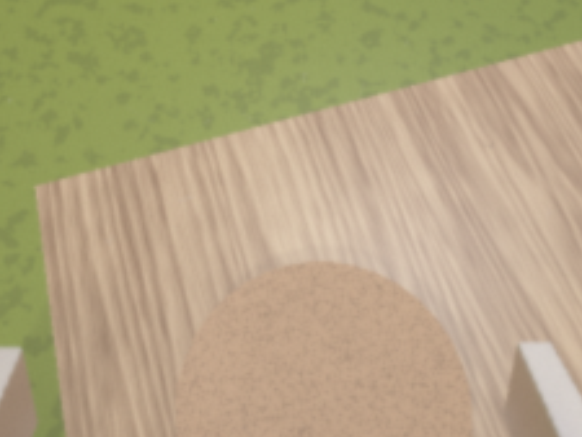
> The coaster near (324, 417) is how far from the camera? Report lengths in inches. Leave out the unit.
9
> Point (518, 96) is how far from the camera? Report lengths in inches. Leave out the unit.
12
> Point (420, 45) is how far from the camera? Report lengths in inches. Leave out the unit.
13
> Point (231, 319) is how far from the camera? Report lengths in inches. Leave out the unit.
10
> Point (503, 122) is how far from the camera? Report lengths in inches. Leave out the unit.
12
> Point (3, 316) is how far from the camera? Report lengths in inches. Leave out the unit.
10
